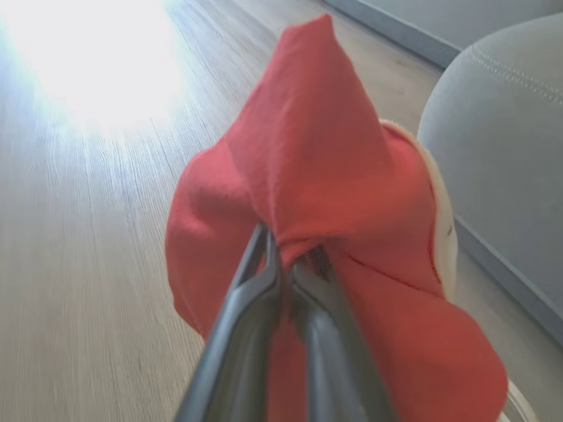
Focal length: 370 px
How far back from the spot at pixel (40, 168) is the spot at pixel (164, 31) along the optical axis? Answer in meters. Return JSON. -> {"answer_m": 0.54}
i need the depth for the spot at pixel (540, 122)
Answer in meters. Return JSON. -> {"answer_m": 0.38}
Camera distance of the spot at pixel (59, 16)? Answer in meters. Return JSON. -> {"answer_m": 1.68}
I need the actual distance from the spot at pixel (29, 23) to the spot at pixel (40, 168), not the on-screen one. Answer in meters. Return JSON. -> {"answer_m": 1.22}
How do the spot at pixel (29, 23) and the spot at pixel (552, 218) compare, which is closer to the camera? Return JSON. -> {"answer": "spot at pixel (552, 218)"}
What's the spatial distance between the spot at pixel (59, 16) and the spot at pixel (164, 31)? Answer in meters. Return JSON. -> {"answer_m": 0.65}
